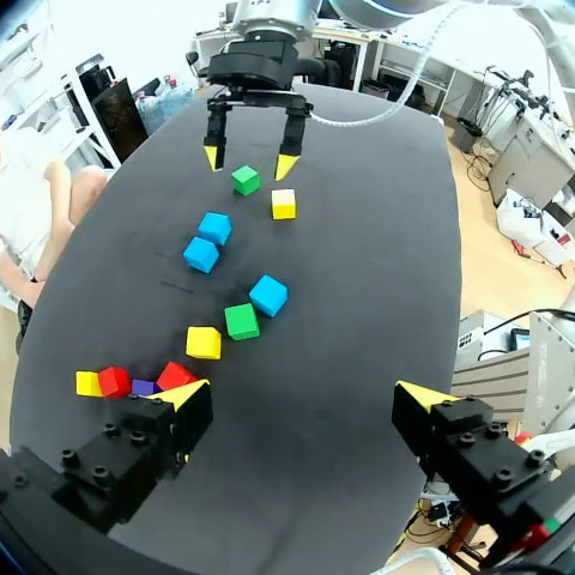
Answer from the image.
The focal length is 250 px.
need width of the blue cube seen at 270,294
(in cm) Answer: It's about 3.6 cm across.
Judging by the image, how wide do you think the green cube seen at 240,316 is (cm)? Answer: About 3.3 cm.
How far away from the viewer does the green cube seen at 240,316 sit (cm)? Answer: Estimated at 25.7 cm.
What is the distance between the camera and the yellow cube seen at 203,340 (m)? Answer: Approximately 0.245 m.
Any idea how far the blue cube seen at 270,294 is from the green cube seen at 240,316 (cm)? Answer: approx 4.0 cm
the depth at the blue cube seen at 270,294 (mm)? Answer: Roughly 267 mm from the viewpoint.
